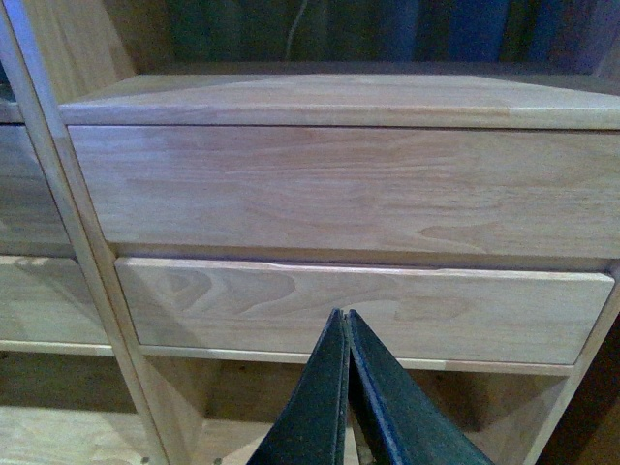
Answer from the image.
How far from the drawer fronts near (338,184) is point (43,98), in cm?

27.8 centimetres

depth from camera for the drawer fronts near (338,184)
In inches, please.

14.4 inches

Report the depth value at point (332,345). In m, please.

0.082 metres

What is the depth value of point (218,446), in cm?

74.4 centimetres

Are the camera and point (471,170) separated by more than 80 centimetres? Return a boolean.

false

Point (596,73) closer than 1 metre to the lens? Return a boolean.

true

